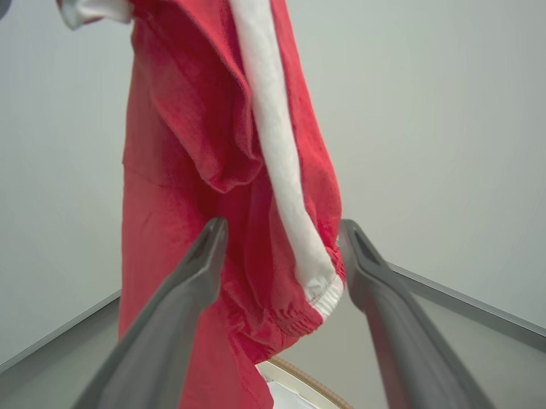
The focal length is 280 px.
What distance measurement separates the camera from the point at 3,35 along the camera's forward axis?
1.103 ft

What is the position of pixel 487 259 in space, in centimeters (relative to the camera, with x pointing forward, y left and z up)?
(55.8, -43.6, -11.2)

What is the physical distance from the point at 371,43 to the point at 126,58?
0.44 m

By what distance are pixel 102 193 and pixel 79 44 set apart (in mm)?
247

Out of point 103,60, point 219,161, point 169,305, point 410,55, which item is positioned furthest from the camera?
point 410,55

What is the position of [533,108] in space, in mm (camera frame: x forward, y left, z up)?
(425, -412, 153)

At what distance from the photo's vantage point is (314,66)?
1.980ft

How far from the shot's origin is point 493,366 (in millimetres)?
553

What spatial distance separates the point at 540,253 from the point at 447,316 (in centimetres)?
25.2

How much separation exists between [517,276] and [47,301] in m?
0.90

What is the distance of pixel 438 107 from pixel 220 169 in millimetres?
536

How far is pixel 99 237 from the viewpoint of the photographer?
53.4 centimetres

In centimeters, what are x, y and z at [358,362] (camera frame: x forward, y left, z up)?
(56.3, -17.5, -32.3)

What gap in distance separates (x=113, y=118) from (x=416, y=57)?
0.55 meters

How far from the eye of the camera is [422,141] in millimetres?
541

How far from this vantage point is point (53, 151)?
1.404 feet

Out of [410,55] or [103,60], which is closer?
[103,60]

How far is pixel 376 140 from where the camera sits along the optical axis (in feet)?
1.95

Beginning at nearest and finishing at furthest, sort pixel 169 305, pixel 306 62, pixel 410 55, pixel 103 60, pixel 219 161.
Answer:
pixel 169 305 < pixel 219 161 < pixel 103 60 < pixel 410 55 < pixel 306 62

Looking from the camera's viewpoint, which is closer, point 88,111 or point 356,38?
point 88,111

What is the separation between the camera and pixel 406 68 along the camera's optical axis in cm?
50.6

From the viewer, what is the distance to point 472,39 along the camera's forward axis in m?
0.43

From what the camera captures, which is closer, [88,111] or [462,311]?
[88,111]
